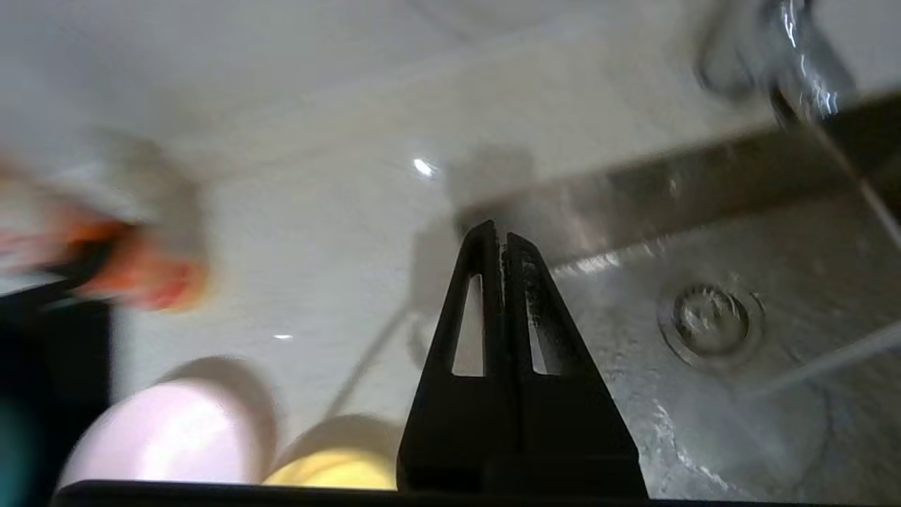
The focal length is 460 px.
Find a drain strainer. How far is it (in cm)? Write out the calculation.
Position in the image: (708, 312)
Edges: (659, 324), (762, 328)
Span in the image = sqrt((762 - 659)**2 + (328 - 324)**2) = 103 px
True span ~ 10.8 cm
Depth = focal length * true span / span in the image = 460 * 10.8 / 103 = 48.2 cm
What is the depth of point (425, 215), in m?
0.378
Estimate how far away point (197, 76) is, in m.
0.380
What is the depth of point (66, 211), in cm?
30.0
